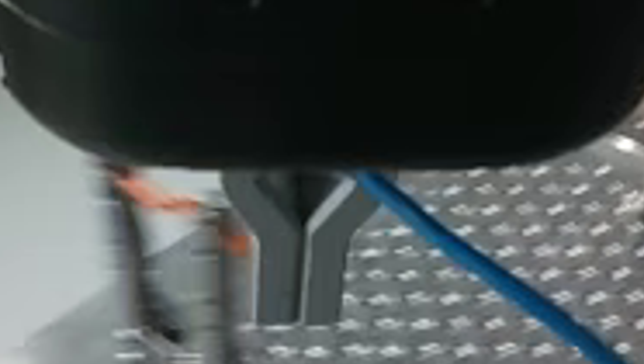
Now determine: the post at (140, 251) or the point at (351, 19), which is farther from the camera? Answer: the post at (140, 251)
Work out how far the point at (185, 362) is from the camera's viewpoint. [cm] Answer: 21.6cm
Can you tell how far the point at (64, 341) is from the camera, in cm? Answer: 38.7cm
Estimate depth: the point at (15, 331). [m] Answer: 1.308m
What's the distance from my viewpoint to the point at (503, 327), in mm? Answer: 408mm
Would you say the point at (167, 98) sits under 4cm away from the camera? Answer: no
